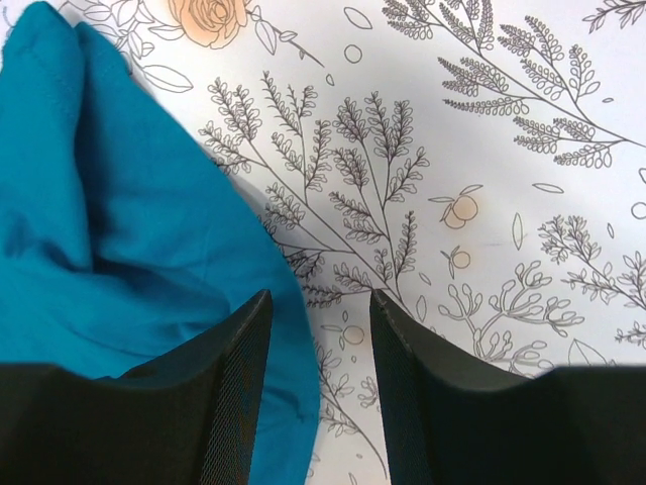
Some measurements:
> Compared with the jaws, is the teal cloth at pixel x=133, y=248 on the left or the right?
left
> Give me the depth of the teal cloth. Give it in cm.
15.8cm
